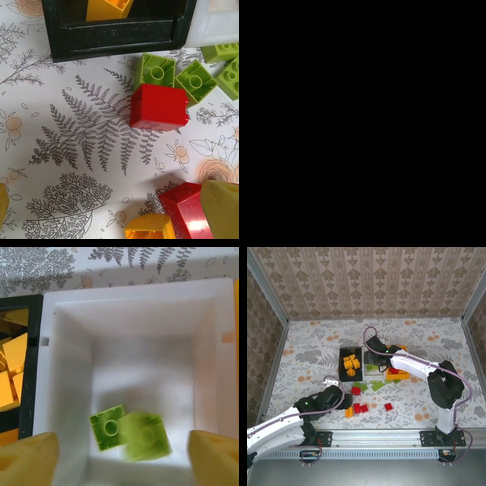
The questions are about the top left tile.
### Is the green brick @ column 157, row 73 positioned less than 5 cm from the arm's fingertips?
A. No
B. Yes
A. No

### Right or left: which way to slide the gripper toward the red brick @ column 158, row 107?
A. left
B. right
B. right

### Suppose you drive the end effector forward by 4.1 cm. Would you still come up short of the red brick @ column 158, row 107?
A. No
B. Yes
B. Yes

